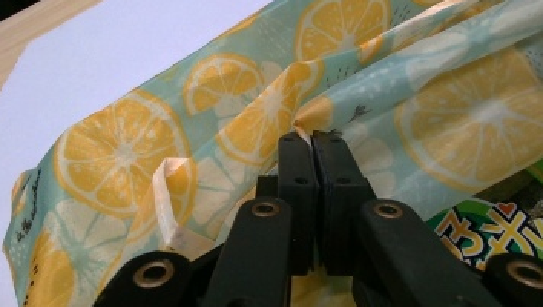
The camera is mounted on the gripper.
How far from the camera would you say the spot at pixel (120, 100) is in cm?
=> 14.0
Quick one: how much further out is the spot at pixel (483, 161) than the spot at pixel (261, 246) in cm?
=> 3.6
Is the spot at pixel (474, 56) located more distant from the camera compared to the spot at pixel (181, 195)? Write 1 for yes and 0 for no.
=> 0
